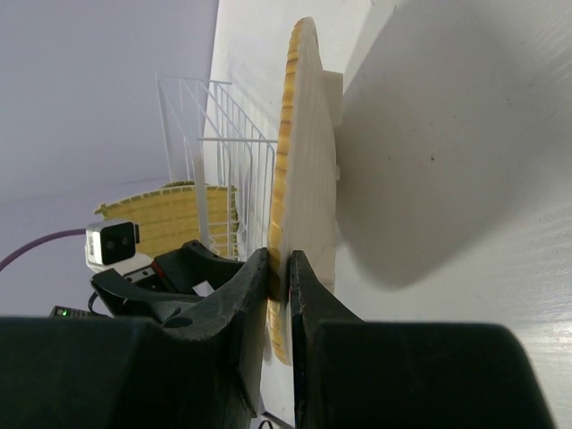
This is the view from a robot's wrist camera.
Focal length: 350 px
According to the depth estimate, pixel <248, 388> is 2.7 in from the camera.
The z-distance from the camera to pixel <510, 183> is 6.7 in.
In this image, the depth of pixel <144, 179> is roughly 40.8 in.
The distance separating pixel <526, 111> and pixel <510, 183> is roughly 1.4 in.
